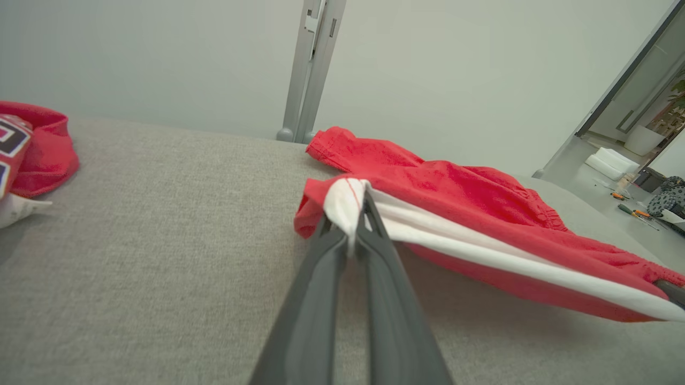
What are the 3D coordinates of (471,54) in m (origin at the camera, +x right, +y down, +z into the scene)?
(0.325, -0.324, 0.648)

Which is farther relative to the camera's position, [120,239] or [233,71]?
[233,71]

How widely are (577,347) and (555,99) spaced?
34.55 inches

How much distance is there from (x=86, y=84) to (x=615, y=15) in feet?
4.263

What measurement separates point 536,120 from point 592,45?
24.5 centimetres

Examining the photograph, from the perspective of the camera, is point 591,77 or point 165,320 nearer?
point 165,320

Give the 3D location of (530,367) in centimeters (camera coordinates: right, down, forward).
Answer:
(13.5, 13.1, 17.9)

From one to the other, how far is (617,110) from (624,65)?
3.952 metres

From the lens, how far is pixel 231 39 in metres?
0.502

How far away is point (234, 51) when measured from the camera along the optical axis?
1.692 feet

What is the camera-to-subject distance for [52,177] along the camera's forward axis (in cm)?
17.7

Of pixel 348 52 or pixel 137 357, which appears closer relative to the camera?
pixel 137 357

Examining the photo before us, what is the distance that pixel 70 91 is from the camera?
0.478 meters

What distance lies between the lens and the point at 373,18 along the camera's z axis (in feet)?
1.784

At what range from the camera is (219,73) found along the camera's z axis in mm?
533

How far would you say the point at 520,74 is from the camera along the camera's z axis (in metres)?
0.722

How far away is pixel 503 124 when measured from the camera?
826 millimetres

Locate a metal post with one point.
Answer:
(310, 63)
